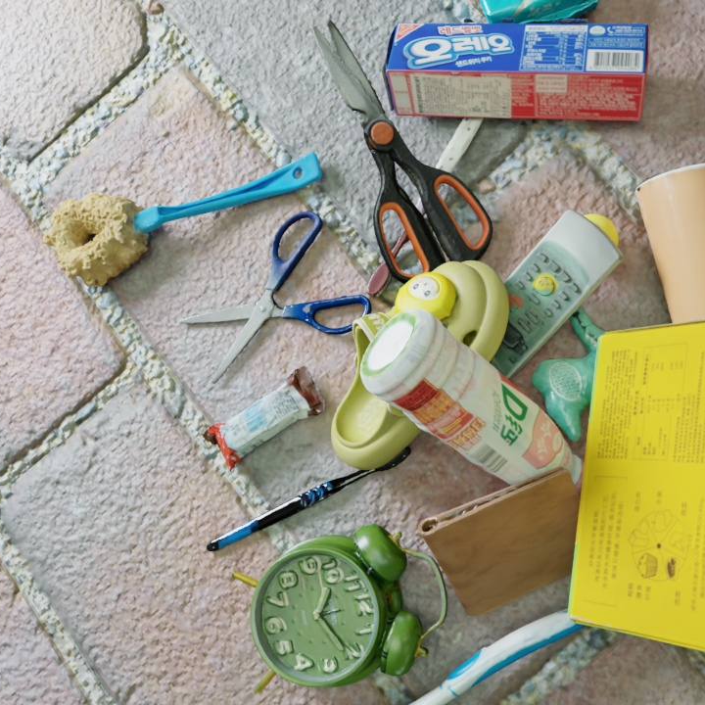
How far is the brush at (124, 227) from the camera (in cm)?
78.5
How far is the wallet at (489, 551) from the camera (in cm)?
65.8
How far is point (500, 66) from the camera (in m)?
0.700
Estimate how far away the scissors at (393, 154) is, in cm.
73.0
